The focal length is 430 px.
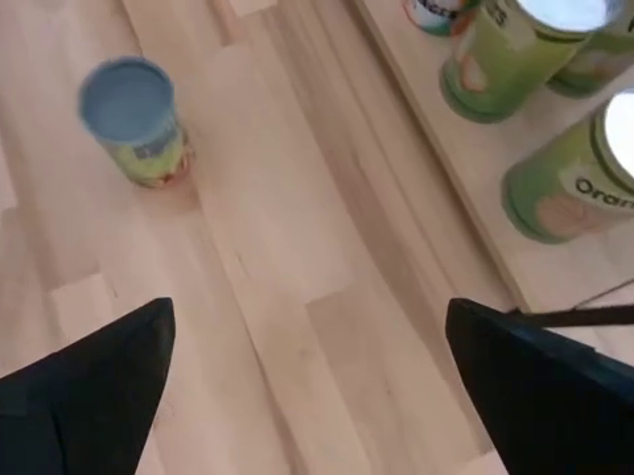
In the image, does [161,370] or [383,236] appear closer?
[161,370]

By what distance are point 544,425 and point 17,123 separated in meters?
0.422

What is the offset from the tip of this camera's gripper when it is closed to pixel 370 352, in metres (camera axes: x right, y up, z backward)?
(0.040, -0.069, -0.226)

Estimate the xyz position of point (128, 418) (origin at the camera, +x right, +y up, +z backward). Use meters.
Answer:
(-0.035, -0.034, -0.078)

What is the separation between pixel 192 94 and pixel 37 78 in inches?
5.46

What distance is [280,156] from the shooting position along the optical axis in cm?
36.8

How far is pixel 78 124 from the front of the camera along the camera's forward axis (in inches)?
13.95

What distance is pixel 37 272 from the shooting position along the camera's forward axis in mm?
319

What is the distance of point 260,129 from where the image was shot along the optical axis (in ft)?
1.220

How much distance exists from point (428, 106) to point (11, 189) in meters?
0.344

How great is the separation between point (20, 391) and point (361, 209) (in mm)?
320

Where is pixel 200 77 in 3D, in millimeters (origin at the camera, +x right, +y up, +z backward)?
(-105, 143, -379)

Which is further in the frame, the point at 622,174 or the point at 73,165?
the point at 73,165

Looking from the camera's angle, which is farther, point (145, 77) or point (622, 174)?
point (145, 77)

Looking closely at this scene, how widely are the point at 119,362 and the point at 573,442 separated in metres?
0.077

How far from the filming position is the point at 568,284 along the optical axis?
1.050 feet

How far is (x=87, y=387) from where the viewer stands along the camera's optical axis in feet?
0.208

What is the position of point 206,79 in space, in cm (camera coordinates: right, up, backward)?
(-9.9, 14.1, -37.9)

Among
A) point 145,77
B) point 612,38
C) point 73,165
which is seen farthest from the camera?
point 73,165

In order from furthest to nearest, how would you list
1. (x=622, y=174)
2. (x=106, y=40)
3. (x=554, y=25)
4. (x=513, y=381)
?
(x=106, y=40), (x=554, y=25), (x=622, y=174), (x=513, y=381)

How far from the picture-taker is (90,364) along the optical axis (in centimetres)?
6.7

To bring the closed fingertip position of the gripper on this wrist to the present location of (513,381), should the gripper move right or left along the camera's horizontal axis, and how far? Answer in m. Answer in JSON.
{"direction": "right", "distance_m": 0.037}

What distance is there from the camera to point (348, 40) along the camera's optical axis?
405 millimetres

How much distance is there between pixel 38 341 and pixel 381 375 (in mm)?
261

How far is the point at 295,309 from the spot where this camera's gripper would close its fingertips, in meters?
0.231

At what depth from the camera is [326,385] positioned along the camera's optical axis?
32.6cm

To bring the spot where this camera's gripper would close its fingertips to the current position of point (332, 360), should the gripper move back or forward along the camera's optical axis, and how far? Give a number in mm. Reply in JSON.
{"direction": "forward", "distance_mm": 221}
